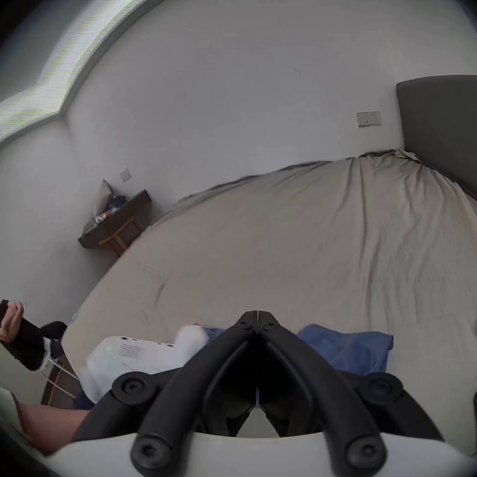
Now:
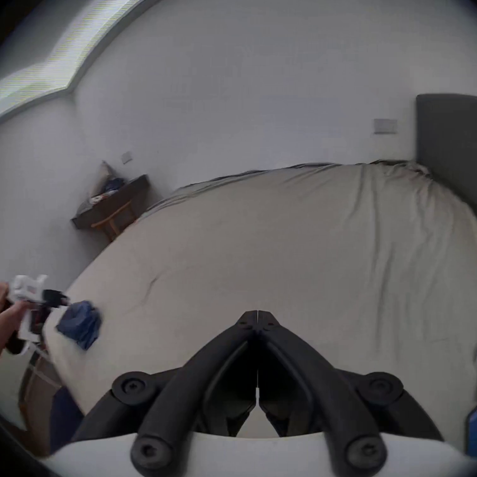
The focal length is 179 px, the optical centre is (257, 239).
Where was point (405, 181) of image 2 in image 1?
[393, 170]
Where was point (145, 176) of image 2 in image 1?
[145, 192]
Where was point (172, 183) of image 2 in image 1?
[171, 196]
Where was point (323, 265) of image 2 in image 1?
[313, 258]
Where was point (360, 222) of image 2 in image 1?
[348, 214]
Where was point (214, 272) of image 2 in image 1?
[215, 274]
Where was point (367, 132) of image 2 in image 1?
[352, 126]
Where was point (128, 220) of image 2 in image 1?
[133, 235]
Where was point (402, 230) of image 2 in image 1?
[391, 217]
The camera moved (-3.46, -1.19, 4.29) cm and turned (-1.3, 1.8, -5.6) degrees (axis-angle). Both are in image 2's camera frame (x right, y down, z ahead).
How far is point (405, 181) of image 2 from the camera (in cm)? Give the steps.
Same point in image 1: (393, 170)
Lens distortion: too large to triangulate
Depth: about 69.2 cm
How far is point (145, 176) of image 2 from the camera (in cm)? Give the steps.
Same point in image 1: (145, 192)
Lens distortion: too large to triangulate
Depth: about 146.0 cm
